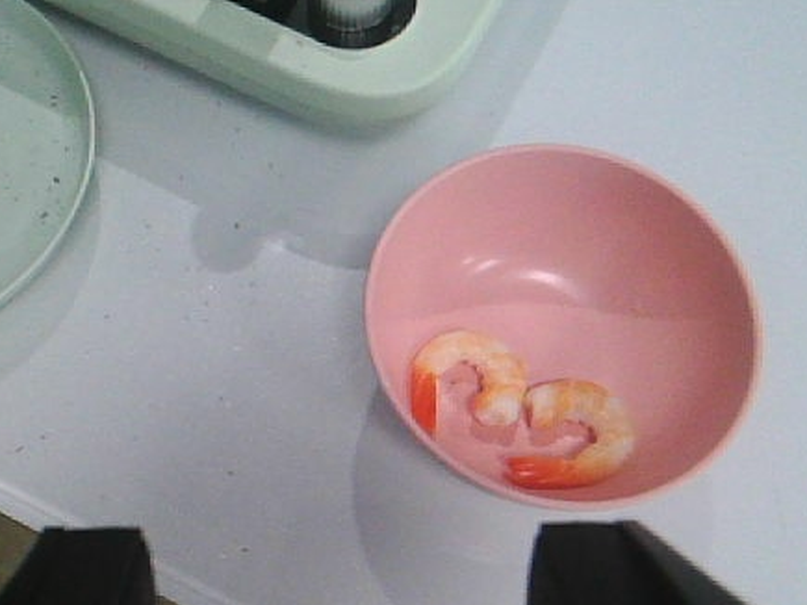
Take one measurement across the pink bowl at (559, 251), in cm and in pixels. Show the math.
Real size ≈ 13.3 cm
Edge pixels: (368, 288), (756, 365)
Size in pixels = sqrt((756 - 368)^2 + (365 - 288)^2) = 396 px
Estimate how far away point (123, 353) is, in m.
0.365
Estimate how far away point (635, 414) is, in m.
0.343
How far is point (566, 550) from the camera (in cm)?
10.3
